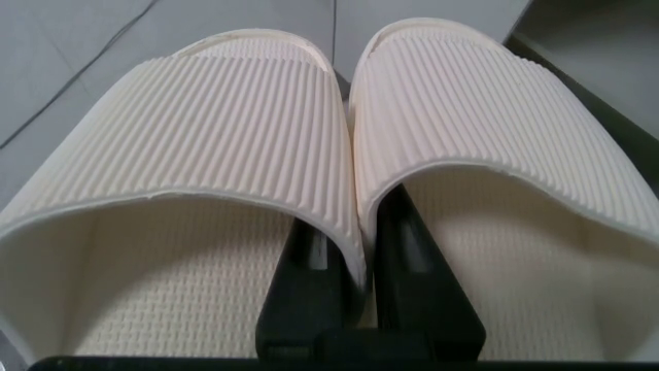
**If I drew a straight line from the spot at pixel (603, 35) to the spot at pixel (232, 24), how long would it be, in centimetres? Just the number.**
76.5

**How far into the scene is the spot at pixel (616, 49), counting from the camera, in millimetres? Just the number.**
382

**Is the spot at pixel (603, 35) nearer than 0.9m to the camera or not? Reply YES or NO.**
YES

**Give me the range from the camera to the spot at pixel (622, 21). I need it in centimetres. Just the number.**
38.0

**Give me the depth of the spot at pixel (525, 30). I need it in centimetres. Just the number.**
40.6

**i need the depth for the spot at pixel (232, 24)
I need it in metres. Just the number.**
0.850

